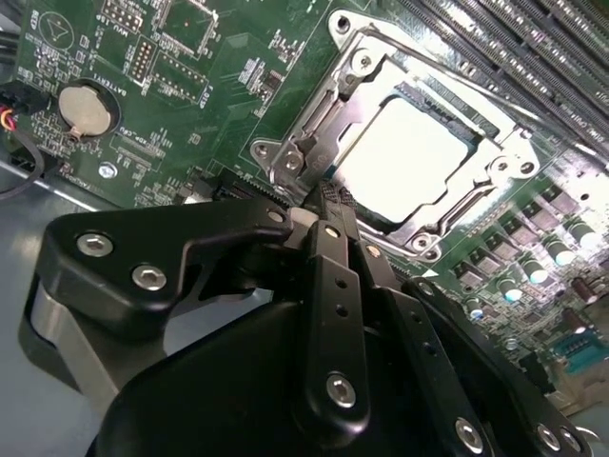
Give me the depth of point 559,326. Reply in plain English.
Around 20.4 cm.

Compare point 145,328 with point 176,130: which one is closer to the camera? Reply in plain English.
point 145,328

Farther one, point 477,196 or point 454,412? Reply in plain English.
That's point 477,196.

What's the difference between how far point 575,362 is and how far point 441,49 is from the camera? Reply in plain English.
Close to 7.6 cm.

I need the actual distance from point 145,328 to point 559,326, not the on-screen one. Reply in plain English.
Close to 22.0 cm.

